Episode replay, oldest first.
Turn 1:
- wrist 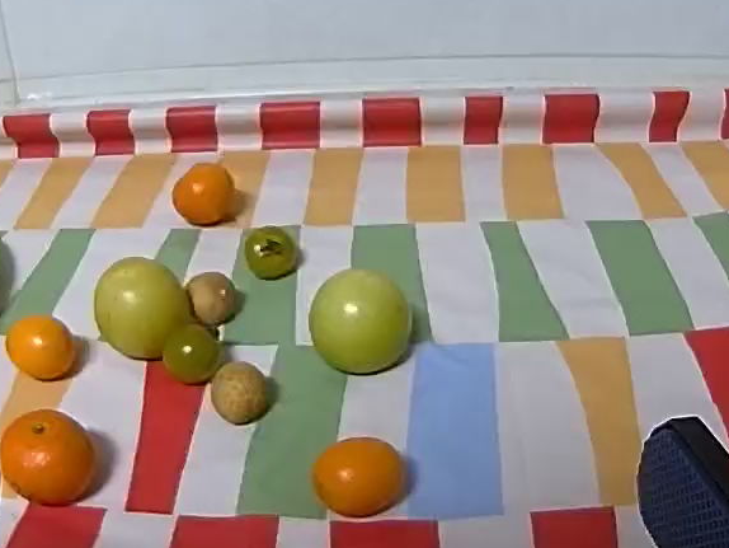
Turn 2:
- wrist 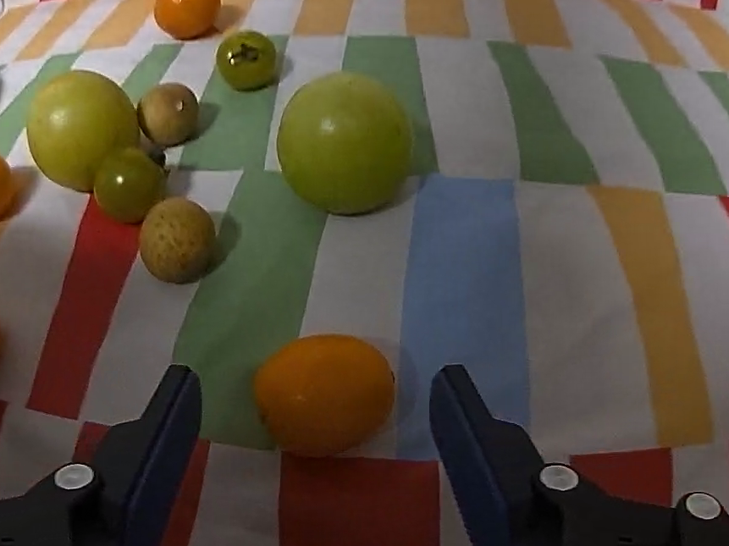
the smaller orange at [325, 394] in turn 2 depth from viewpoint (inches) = 4.7
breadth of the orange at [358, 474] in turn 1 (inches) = 1.5
